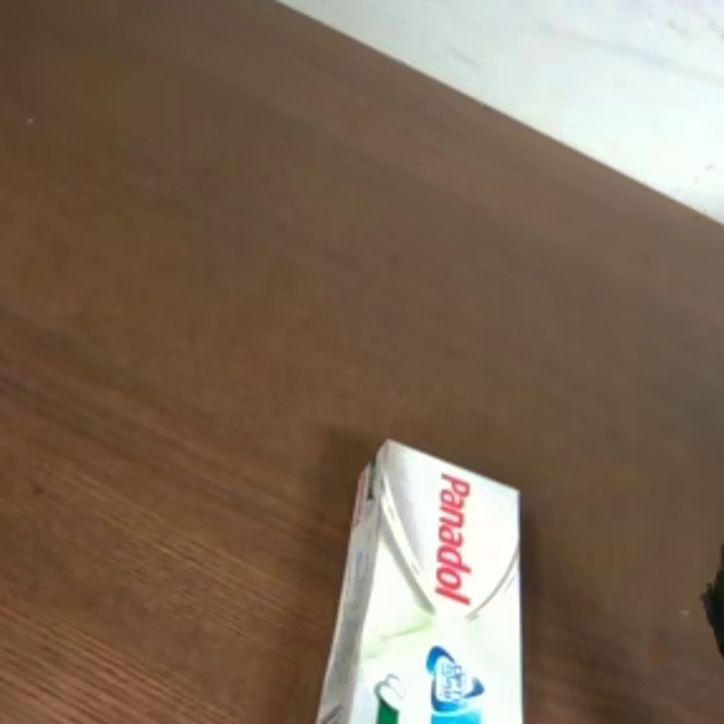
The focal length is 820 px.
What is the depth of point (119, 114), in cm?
42.2
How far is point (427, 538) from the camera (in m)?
0.255
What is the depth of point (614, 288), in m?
0.472
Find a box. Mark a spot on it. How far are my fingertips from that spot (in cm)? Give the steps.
Where the fingertips would meet: at (320, 561), depth ~ 9.5 cm
Box: at (422, 664), depth ~ 22.3 cm
Ahead = object depth - fingertip depth = 22.3 - 9.5 = 12.8 cm
Right of the fingertips ~ 2.7 cm
Down from the fingertips ~ 7.4 cm
Total distance = sqrt(ahead**2 + right**2 + down**2) = sqrt(12.8**2 + 2.7**2 + 7.4**2) = 15.0 cm
